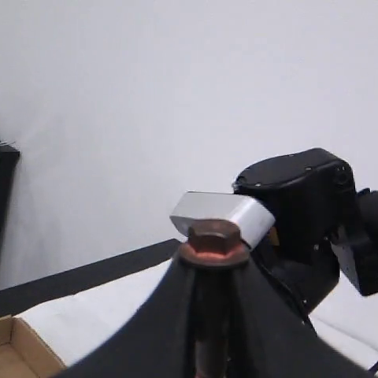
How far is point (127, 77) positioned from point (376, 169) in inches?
26.90

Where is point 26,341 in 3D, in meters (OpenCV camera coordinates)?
(-0.220, 0.206, 0.552)

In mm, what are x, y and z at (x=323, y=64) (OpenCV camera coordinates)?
(258, -240, 731)

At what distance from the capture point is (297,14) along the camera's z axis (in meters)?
0.752

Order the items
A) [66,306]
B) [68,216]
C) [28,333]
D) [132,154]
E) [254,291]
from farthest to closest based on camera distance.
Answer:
1. [68,216]
2. [132,154]
3. [66,306]
4. [28,333]
5. [254,291]

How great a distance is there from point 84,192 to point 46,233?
263 mm

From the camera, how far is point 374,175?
0.692 m

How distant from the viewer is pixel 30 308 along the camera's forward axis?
65.6cm

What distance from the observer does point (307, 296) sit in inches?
11.03

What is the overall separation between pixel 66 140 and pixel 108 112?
0.225 meters

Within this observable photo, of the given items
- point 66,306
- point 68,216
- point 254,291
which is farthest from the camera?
point 68,216

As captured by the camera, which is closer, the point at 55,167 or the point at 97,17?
the point at 97,17

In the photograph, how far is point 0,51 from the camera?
1.452 m

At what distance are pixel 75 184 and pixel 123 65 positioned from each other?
0.421 m

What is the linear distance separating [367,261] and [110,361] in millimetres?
267

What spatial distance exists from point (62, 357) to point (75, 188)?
763mm

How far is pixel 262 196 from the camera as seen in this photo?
0.266 m

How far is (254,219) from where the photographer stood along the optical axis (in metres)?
0.238

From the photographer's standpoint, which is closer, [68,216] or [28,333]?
[28,333]

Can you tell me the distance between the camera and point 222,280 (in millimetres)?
104

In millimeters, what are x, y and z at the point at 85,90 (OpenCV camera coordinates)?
(-314, -301, 1188)

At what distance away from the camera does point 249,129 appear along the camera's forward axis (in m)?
0.844

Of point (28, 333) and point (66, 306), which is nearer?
point (28, 333)
